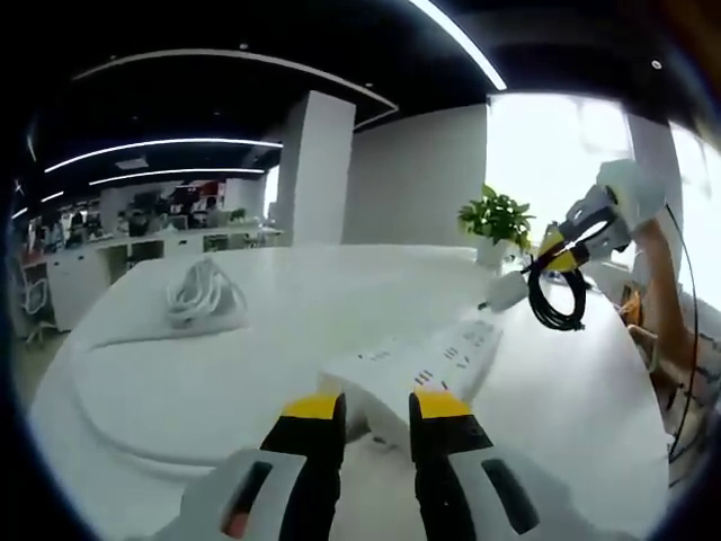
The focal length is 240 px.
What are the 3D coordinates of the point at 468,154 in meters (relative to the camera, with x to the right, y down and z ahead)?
(1.066, -1.405, 2.203)

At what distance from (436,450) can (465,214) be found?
1.13 m

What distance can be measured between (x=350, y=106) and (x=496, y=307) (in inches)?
127.25

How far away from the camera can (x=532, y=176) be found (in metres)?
1.76

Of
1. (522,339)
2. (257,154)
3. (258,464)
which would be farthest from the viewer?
(257,154)

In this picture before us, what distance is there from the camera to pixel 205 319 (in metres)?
0.23

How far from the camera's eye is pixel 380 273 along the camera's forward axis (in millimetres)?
607

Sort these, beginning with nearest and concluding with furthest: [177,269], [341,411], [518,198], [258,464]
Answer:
[258,464]
[341,411]
[177,269]
[518,198]

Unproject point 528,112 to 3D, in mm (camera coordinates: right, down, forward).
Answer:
(1629, -1762, 1573)

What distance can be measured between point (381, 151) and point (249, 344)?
3353 mm

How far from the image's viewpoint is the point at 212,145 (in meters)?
3.19

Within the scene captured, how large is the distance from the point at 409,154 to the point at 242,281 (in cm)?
288.4

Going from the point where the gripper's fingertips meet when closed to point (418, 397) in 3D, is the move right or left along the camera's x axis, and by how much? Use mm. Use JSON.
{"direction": "right", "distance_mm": 25}

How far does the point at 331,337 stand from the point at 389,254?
795 mm

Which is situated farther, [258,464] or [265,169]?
[265,169]

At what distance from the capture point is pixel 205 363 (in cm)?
16.7

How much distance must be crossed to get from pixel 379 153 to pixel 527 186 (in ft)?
6.70

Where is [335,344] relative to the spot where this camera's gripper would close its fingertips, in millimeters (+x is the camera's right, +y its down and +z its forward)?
(-35, 13, 114)

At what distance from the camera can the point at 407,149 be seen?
2702 mm

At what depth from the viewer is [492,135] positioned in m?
1.97

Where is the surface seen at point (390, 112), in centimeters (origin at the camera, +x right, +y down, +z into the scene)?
(25.8, -230.2, 262.0)

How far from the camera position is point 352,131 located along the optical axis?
2.60 metres

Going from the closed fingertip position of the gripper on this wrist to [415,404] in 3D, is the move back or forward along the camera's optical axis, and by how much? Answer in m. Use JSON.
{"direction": "back", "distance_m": 0.026}

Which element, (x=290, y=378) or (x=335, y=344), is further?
(x=335, y=344)

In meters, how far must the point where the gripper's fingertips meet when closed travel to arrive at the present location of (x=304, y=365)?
0.09

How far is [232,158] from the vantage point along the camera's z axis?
385.9cm

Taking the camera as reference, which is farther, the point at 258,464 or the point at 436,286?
the point at 436,286
